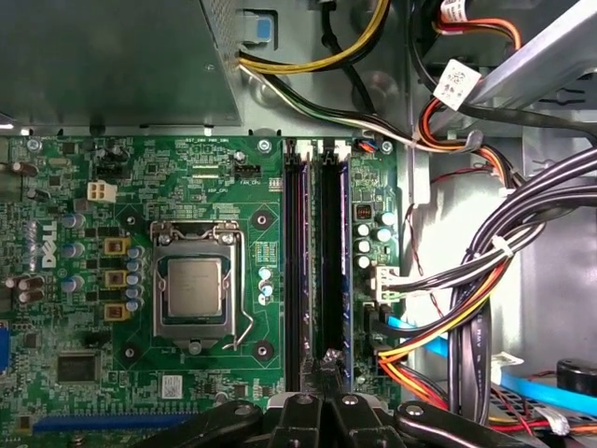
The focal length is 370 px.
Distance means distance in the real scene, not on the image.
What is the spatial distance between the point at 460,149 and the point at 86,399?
0.823ft

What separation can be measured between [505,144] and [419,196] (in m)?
0.06

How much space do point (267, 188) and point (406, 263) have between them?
9.7cm

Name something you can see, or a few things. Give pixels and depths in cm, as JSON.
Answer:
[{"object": "dark strip", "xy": [331, 262], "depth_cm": 21.2}, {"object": "processor socket", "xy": [194, 285], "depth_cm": 20.7}]

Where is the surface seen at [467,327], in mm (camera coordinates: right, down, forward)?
(80, 46, 172)

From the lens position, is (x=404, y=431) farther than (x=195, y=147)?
No

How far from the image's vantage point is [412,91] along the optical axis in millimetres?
230

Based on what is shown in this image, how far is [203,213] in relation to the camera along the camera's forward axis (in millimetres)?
215

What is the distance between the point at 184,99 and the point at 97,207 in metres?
0.08

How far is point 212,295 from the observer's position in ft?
0.68

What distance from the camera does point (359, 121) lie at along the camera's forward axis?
21.6 cm

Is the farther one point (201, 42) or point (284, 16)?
point (284, 16)

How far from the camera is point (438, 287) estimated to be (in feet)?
0.57

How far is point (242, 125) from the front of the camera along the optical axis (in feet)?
0.74

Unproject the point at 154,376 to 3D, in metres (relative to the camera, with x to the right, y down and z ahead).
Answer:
(-0.082, 0.084, 0.209)

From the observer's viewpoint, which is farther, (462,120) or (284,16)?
(284,16)

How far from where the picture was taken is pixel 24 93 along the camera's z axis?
176 millimetres

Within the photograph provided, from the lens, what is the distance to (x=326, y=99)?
0.23 meters
